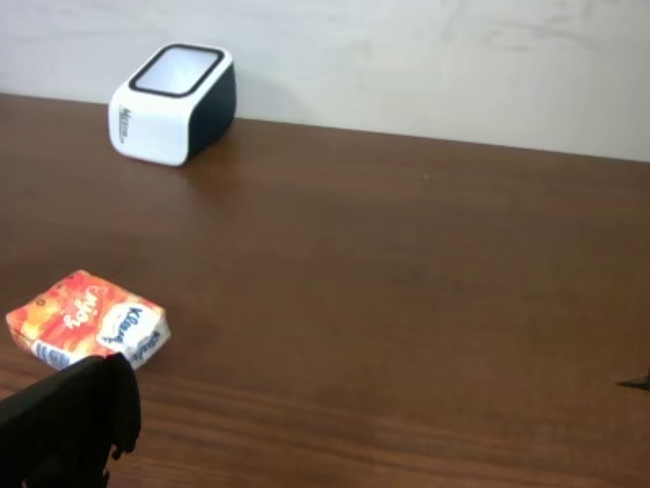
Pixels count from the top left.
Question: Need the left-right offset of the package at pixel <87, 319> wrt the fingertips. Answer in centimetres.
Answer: Approximately 16.8 cm left.

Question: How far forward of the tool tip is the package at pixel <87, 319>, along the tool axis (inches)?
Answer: About 6.7 in along the axis.

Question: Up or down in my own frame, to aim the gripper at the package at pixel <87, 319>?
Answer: Shift down.

